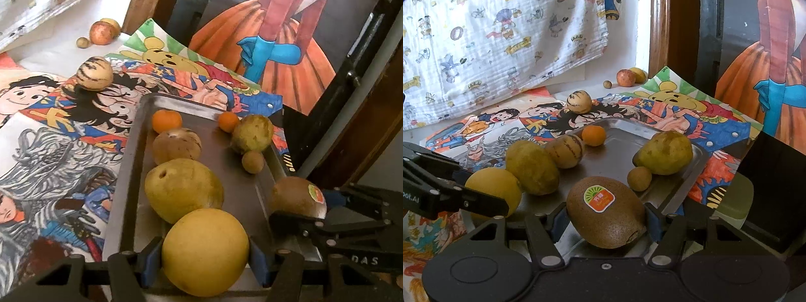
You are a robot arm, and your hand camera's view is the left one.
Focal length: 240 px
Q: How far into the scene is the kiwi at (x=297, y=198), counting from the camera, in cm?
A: 20.0 cm
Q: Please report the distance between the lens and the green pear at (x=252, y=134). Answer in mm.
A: 295 mm
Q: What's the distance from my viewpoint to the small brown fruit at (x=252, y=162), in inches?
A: 11.3 in
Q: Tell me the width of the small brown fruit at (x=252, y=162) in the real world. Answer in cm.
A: 2.9 cm
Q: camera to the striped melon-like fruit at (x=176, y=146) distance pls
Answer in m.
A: 0.219 m
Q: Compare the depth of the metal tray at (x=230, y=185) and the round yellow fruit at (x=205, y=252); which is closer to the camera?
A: The round yellow fruit
